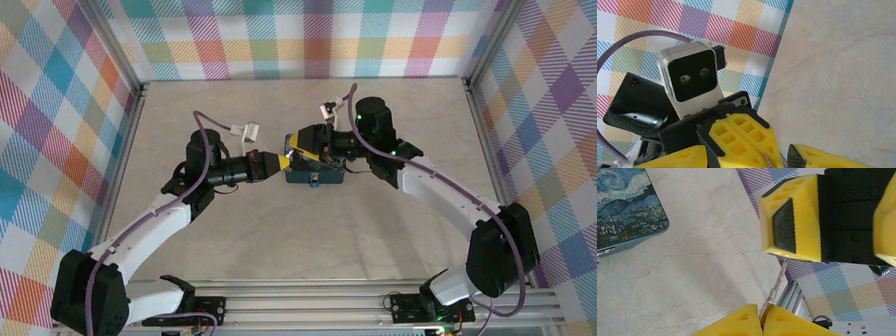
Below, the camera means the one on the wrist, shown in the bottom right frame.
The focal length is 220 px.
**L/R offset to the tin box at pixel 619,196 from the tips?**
left 15.7 centimetres

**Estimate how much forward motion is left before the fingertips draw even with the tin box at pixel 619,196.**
16.7 centimetres

